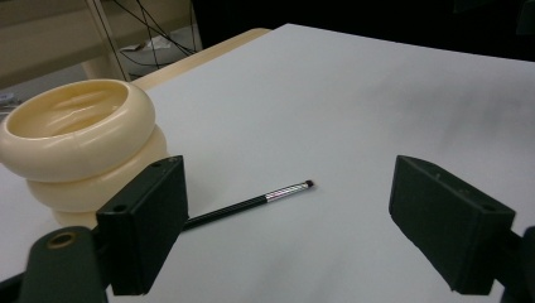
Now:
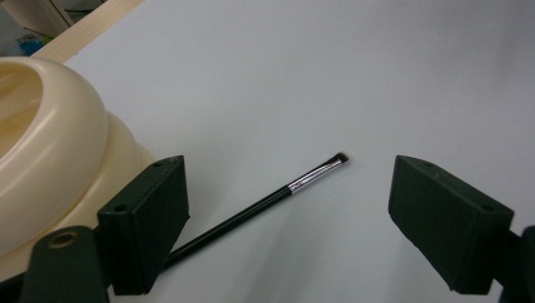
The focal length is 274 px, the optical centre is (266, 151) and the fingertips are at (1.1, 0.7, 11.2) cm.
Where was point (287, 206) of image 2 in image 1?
[263, 209]
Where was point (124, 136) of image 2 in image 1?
[160, 142]
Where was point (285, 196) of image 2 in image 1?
[262, 202]
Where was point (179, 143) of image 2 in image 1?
[194, 160]
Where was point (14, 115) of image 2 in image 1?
[98, 116]
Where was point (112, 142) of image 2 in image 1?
[153, 139]
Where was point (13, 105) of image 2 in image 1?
[99, 108]
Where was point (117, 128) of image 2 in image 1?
[158, 135]
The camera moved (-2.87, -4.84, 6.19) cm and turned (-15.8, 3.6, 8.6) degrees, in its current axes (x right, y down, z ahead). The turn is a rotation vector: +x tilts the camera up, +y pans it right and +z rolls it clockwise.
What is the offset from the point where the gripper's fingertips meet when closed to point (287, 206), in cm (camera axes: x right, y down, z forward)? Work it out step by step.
Same point in image 1: (263, 209)
Lens distortion: small
Without the rotation = (263, 209) rotated by (15.8, -3.6, -8.6) degrees = (249, 134)
Disparity in y = 134 - 206 = -72 px
Pixels from centre = 134 - 151 = -17 px
Depth = (focal length × move down - pixels from centre × move ahead) / disparity = (274 × (-4.84) - (-17) × 6.19) / (-72) = (-1326.16 - (-105.23)) / (-72) = -1220.93 / (-72) = 17.0 cm
Right of the camera = (x - centre x) × depth / focal length = (287 - 266) × 17.0 / 274 = 1.3 cm
Down from the camera = (y - centre y) × depth / focal length = (206 - 151) × 17.0 / 274 = 3.4 cm
Offset = (right, down, depth) - fingertips = (1.3, 3.4, 17.0) - (1.1, 0.7, 11.2) = (0.2, 2.7, 5.8) cm
Is that point where the fingertips would close? no
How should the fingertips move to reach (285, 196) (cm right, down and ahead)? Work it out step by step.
Same point in image 1: (262, 202)
Lens distortion: small
Without the rotation = (262, 202) rotated by (15.8, -3.6, -8.6) degrees = (247, 127)
Disparity in y = 127 - 196 = -69 px
Pixels from centre = 127 - 151 = -24 px
Depth = (focal length × move down - pixels from centre × move ahead) / disparity = (274 × (-4.84) - (-24) × 6.19) / (-69) = (-1326.16 - (-148.56)) / (-69) = -1177.6 / (-69) = 17.1 cm
Right of the camera = (x - centre x) × depth / focal length = (285 - 266) × 17.1 / 274 = 1.2 cm
Down from the camera = (y - centre y) × depth / focal length = (196 - 151) × 17.1 / 274 = 2.8 cm
Offset = (right, down, depth) - fingertips = (1.2, 2.8, 17.1) - (1.1, 0.7, 11.2) = (0.1, 2.1, 5.9) cm
Is that point where the fingertips would close? no
